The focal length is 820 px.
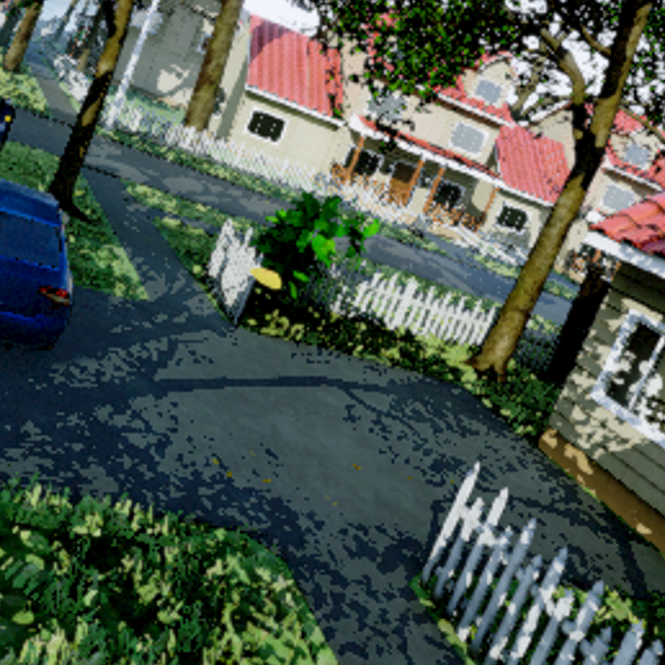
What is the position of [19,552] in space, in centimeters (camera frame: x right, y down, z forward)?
(-225, 154, 607)

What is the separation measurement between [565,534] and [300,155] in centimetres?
3123

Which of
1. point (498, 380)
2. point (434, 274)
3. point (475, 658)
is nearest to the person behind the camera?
point (475, 658)

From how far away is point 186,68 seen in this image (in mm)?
52673

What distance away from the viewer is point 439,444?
38.2 ft

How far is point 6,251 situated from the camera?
851cm

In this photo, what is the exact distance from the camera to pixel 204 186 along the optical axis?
26.1m

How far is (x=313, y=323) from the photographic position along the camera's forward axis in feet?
47.5

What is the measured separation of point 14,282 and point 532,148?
42.9 m

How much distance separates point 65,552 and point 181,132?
30.3m

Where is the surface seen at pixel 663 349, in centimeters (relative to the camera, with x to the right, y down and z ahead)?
(454, 8, 1271)

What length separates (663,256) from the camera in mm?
11890

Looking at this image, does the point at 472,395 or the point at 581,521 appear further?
the point at 472,395

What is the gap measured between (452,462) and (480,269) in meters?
25.4

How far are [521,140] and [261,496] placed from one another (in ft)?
138

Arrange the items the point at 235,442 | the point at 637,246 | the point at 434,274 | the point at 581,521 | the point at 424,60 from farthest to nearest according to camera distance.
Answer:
the point at 434,274, the point at 424,60, the point at 637,246, the point at 581,521, the point at 235,442

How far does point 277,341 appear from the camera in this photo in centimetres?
1302

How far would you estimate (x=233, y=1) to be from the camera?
32217mm

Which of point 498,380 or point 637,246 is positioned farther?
point 498,380

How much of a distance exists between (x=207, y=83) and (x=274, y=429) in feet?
87.0

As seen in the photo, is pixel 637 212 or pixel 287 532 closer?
pixel 287 532

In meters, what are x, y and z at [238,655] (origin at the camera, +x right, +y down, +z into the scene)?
(-0.68, 2.09, 6.06)

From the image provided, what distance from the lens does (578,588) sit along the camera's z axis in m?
9.42
